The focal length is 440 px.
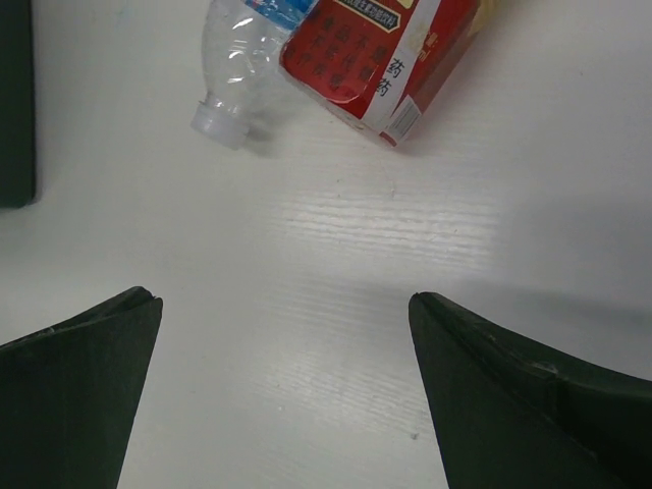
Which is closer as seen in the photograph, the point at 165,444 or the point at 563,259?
the point at 563,259

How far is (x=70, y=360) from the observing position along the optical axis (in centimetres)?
8.7

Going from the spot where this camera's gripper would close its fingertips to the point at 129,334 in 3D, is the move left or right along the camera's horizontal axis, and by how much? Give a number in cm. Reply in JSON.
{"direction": "left", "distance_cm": 4.0}

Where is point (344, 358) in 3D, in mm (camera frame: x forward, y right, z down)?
(256, 10, 66)

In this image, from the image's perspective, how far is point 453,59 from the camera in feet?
0.683

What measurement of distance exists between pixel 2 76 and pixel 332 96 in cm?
30.6

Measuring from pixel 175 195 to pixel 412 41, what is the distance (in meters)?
0.192

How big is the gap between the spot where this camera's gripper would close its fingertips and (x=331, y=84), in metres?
0.097

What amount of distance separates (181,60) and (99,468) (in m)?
0.275

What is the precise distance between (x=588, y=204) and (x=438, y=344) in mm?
135

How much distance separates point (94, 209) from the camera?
332mm

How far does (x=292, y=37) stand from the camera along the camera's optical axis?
0.646 ft

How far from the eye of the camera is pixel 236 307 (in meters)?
0.282

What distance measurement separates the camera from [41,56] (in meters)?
0.360

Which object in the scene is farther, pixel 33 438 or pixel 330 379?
pixel 330 379

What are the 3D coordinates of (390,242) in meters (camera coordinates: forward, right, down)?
(0.246, 0.035, -0.001)

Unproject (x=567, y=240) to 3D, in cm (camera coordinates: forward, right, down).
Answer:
(21.5, 11.3, -0.2)

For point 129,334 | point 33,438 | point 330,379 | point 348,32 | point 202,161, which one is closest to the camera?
point 33,438

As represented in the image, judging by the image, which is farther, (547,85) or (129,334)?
(547,85)

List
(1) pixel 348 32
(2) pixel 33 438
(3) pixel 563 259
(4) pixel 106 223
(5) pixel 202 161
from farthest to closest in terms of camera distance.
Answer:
(4) pixel 106 223 > (5) pixel 202 161 > (3) pixel 563 259 > (1) pixel 348 32 > (2) pixel 33 438

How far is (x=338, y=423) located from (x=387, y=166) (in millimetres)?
150

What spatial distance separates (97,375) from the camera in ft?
0.325

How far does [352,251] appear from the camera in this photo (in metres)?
0.254

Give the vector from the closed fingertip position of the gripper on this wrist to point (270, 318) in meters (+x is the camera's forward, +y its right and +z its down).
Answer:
(0.125, -0.020, 0.029)

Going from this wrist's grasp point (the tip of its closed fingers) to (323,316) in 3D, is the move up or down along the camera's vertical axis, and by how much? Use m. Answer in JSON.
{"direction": "down", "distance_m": 0.025}

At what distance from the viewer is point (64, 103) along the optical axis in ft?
1.137

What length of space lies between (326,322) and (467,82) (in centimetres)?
15.1
